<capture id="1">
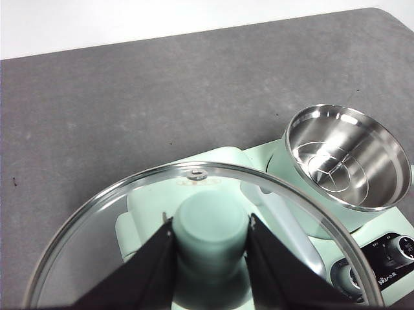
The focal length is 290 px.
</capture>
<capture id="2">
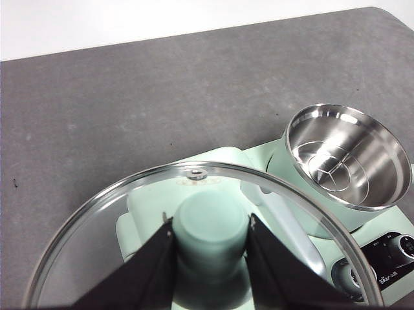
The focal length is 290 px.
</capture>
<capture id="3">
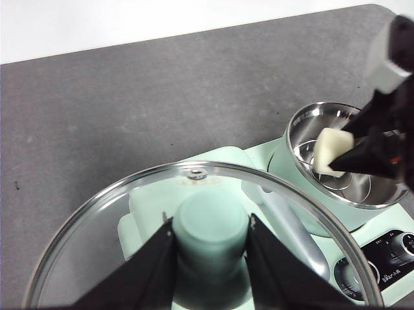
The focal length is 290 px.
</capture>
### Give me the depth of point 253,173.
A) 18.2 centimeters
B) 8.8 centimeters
A

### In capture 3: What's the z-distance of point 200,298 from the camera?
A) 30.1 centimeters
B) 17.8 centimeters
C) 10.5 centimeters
C

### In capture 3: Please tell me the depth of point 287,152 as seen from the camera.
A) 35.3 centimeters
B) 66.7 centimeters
A

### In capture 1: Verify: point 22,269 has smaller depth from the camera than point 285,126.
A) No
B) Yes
B

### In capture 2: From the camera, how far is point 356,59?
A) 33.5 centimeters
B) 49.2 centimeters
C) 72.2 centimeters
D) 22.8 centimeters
C

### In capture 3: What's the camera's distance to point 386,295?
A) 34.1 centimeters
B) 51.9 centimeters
A

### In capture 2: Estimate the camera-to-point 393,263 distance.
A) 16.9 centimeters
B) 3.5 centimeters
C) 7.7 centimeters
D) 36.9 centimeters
D

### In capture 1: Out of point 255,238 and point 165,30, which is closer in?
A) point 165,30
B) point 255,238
B

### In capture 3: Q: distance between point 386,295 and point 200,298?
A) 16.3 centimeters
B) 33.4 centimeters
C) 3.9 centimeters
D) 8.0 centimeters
B

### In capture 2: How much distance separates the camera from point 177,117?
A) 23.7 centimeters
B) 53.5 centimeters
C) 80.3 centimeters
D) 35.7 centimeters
B

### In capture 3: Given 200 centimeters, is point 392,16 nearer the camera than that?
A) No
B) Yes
B

